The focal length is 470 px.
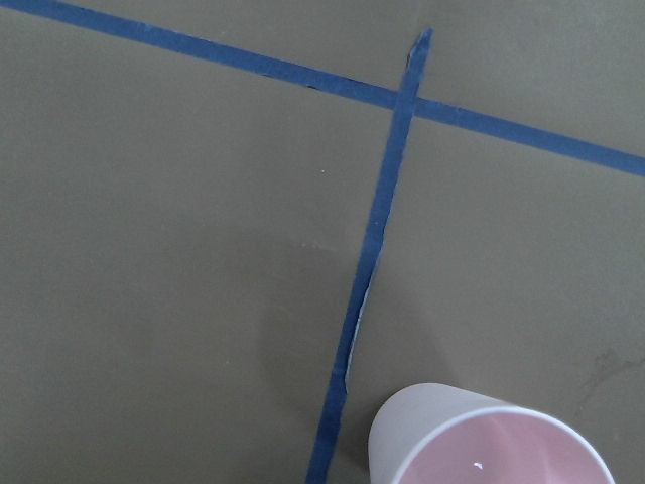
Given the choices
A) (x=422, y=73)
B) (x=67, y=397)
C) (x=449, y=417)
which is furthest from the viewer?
(x=422, y=73)

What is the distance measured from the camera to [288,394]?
0.732 ft

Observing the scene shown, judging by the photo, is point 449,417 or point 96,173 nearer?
point 449,417

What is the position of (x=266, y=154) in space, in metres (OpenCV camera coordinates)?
(-0.028, -0.044, 0.231)

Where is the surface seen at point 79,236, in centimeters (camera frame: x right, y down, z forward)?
(-11.6, -0.4, 22.3)

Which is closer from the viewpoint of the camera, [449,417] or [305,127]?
[449,417]

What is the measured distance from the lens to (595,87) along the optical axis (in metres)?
0.245

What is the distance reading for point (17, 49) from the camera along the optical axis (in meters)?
0.228

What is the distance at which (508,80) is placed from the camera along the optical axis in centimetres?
24.2

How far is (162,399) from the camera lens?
219 mm

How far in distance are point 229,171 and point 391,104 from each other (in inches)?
3.48

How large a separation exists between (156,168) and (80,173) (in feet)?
0.119

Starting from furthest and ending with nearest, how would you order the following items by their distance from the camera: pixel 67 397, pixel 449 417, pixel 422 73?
pixel 422 73
pixel 67 397
pixel 449 417

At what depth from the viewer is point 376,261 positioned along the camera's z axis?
0.756 feet

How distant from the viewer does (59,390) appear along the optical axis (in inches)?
8.54

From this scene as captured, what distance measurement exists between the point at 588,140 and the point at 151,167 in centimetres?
22.2

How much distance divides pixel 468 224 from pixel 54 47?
0.728 feet

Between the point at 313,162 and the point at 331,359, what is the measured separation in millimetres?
96

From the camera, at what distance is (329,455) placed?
222mm

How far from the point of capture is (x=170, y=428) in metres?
0.219

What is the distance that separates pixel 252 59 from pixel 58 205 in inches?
4.62

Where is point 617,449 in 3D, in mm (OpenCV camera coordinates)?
(146, 101, 231)

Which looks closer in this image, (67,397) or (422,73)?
(67,397)
